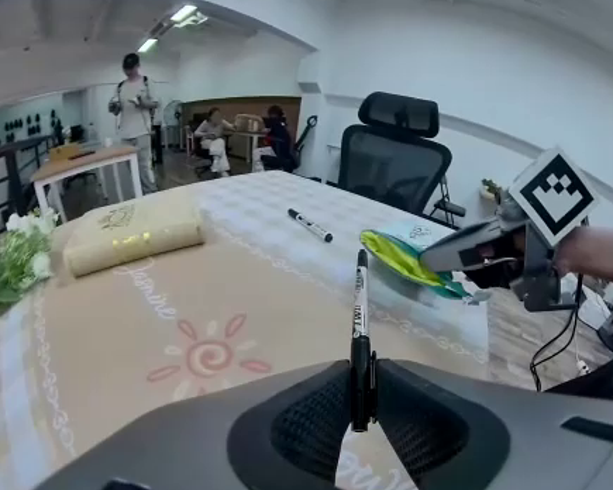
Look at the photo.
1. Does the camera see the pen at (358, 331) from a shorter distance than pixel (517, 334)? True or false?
True
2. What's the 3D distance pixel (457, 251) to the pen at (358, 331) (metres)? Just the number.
0.15
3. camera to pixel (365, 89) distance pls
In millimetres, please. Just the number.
2678
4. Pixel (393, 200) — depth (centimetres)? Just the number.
94
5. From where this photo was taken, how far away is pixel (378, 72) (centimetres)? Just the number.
248
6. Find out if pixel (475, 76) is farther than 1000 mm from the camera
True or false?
True
